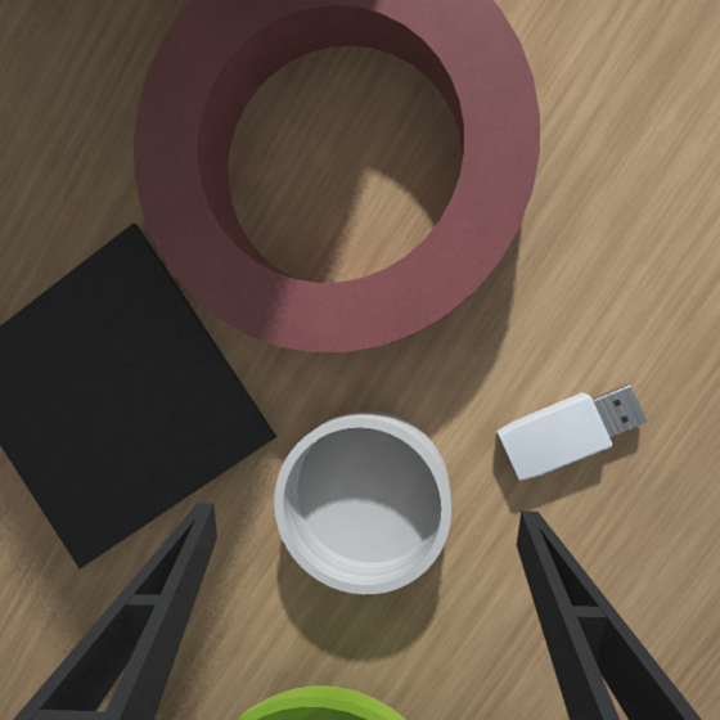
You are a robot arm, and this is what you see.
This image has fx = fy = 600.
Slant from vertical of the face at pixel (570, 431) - 90 deg
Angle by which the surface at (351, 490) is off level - 0 deg
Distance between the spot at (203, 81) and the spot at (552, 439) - 14.5 cm
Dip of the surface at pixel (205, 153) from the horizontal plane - 90 deg
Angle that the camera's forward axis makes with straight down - 9 deg
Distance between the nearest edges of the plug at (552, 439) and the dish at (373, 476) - 1.9 cm
